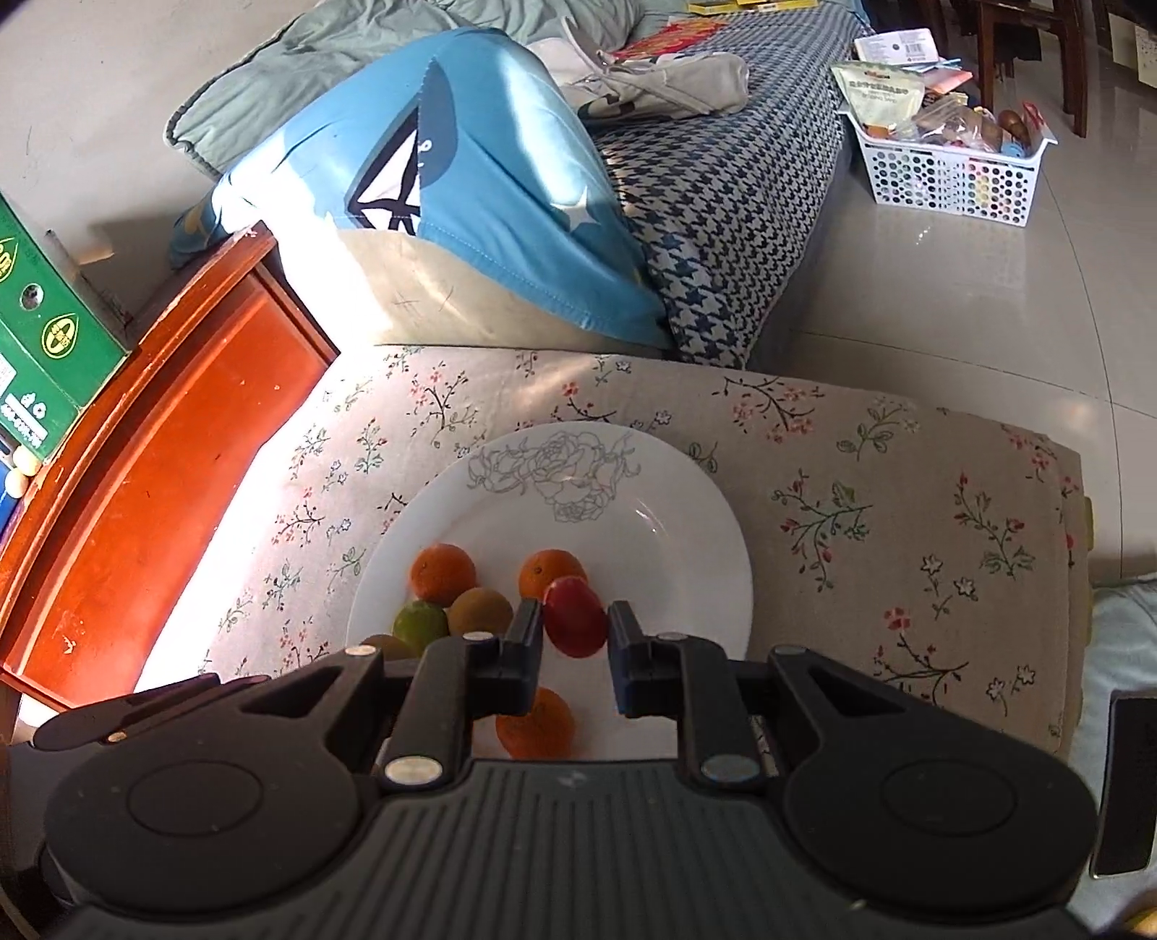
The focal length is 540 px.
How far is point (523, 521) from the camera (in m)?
0.273
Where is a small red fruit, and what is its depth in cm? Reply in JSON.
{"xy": [576, 621], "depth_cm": 13.5}
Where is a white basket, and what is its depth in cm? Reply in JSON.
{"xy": [954, 181], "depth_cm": 68.8}
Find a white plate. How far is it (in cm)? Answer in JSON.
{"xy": [656, 540], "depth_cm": 23.6}
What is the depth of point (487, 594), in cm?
23.2
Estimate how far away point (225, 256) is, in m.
0.352
